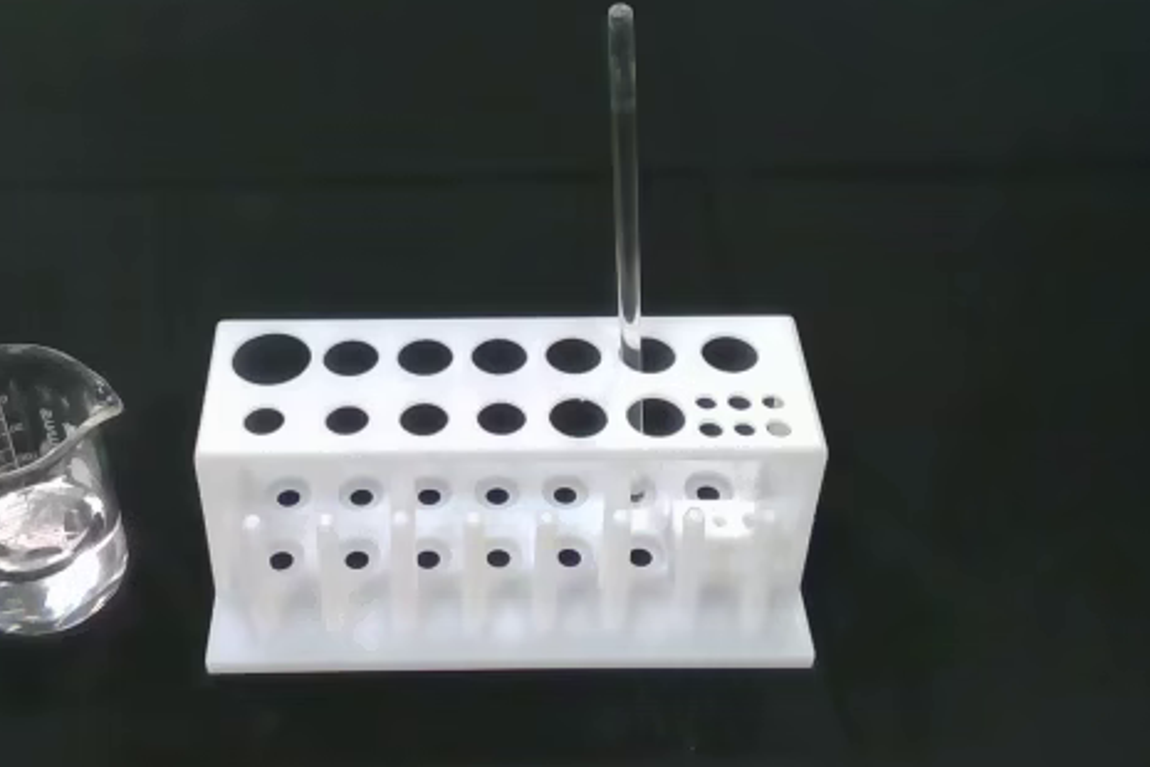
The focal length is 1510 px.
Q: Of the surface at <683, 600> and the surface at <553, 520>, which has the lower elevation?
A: The surface at <683, 600>
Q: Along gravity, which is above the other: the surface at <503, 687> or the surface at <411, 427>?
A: The surface at <411, 427>
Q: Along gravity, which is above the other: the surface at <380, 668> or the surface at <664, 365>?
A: The surface at <664, 365>
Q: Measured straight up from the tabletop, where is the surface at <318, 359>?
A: Approximately 8.9 centimeters
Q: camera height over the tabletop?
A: Approximately 49.9 centimeters
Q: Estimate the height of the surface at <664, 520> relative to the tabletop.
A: Approximately 6.0 centimeters
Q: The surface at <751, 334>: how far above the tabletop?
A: Approximately 9.0 centimeters
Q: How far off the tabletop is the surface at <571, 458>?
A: Approximately 8.7 centimeters
